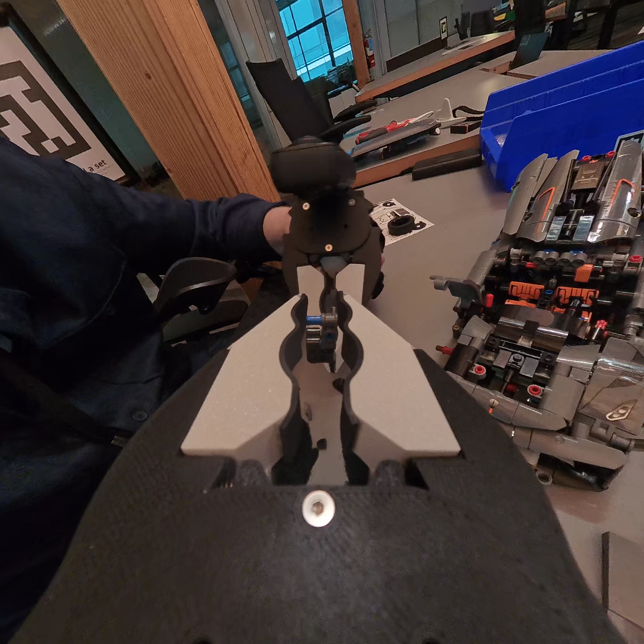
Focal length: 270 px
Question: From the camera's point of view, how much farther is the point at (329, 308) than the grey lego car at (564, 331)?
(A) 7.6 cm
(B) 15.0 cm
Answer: (A) 7.6 cm

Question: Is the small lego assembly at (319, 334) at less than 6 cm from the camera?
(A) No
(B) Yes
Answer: (A) No

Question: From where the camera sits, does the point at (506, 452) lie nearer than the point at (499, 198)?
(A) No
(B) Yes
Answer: (B) Yes

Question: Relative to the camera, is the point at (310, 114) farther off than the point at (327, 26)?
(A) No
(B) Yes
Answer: (A) No

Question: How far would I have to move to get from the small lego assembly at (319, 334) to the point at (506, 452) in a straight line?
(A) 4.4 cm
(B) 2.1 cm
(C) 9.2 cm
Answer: (C) 9.2 cm

